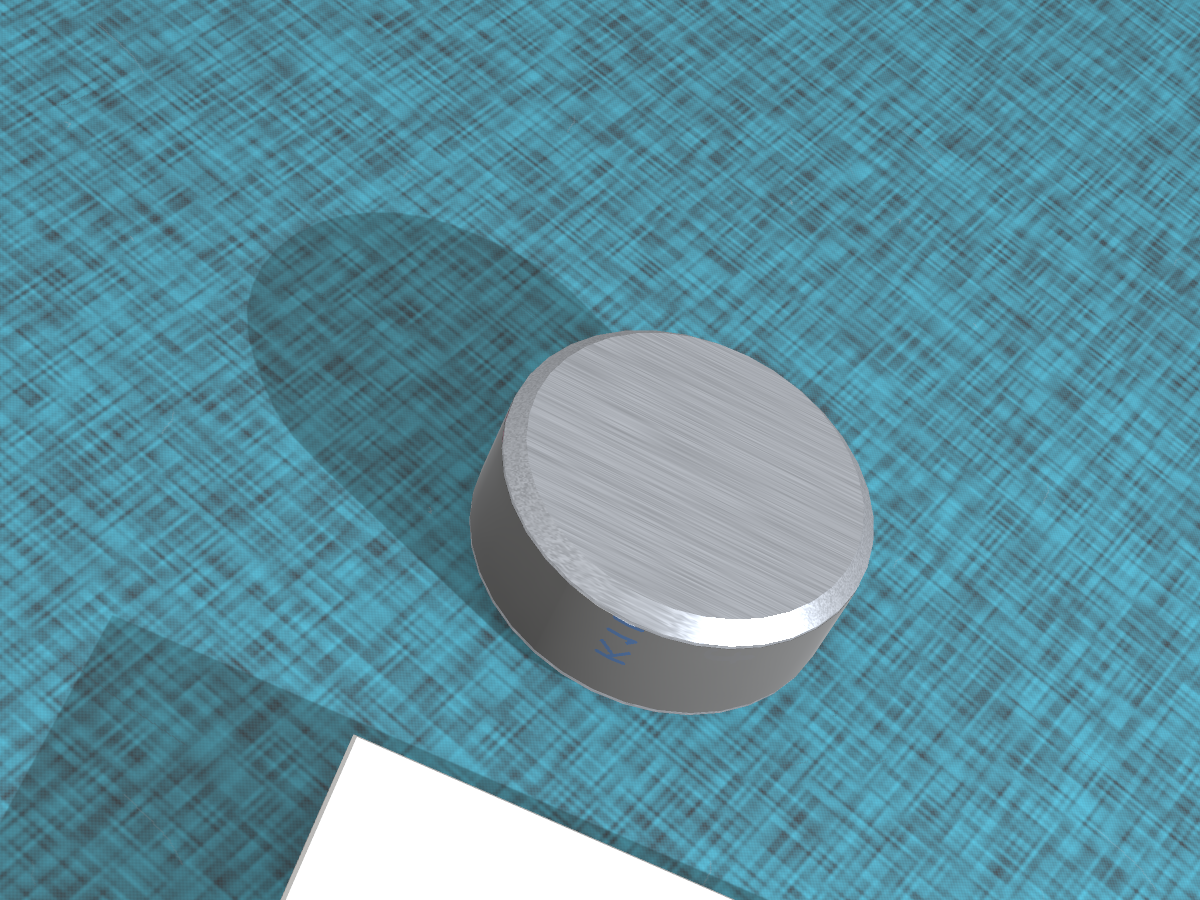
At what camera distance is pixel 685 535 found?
21.90 inches

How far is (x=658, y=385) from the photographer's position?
58.0cm

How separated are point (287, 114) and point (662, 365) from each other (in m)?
0.127

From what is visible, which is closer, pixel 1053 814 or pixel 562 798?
pixel 562 798

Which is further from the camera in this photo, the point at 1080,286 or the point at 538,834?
the point at 1080,286

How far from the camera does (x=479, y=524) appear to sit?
0.572m

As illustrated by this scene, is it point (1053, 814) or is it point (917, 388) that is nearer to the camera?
point (1053, 814)

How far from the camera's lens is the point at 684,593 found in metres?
0.546

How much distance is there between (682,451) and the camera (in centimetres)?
57.0

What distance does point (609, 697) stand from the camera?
563 millimetres

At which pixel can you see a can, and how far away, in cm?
[669, 522], 55.7 cm

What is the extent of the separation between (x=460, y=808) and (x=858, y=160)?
0.861 ft

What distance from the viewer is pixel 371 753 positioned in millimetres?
507

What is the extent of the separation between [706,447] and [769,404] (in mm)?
22

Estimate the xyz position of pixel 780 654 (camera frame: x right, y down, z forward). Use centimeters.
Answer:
(3.8, 4.3, 55.8)

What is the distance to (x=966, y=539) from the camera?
24.77 inches

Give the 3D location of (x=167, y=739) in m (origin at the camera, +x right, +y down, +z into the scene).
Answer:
(-0.087, 0.058, 0.528)

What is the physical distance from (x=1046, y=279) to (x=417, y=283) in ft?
0.577
